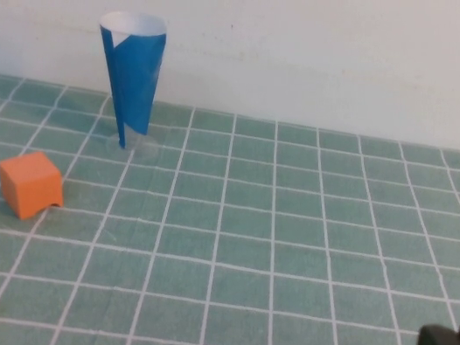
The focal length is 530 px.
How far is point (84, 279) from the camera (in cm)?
40.1
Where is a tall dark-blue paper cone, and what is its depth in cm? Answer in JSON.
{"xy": [133, 73], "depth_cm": 48.4}
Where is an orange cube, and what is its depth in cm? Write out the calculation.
Position in the image: (30, 183)
Edge pixels: (22, 155), (41, 212)
Apparent size = √((41 − 22)² + (212 − 155)²) = 60 px
Actual size ≈ 4.9 cm
Depth = focal length × actual size ÷ apparent size = 530 × 4.9 ÷ 60 = 43.3 cm
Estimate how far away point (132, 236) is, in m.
0.444
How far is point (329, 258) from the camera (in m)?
0.466
